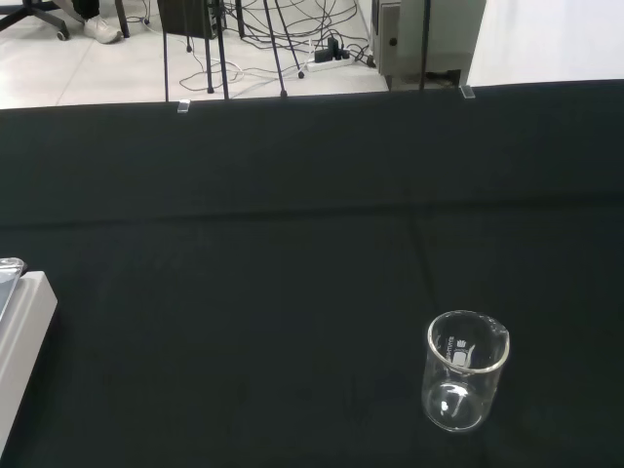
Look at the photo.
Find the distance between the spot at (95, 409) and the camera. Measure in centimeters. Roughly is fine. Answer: 57 cm
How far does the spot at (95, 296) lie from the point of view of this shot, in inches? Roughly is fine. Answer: 27 in
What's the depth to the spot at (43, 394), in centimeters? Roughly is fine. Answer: 58 cm
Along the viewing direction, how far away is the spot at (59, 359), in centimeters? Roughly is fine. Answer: 61 cm
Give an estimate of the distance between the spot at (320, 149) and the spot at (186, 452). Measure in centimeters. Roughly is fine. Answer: 51 cm
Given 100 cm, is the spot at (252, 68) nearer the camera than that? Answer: No
